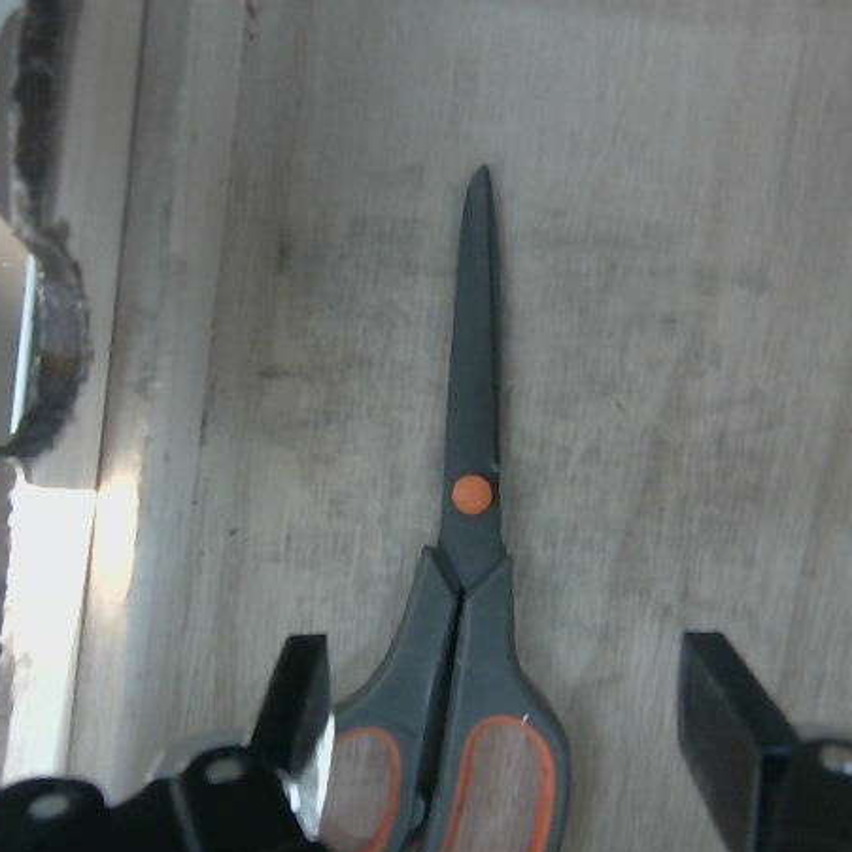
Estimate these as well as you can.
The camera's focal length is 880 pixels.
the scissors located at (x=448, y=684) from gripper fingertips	66 mm
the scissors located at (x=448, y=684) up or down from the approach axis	down
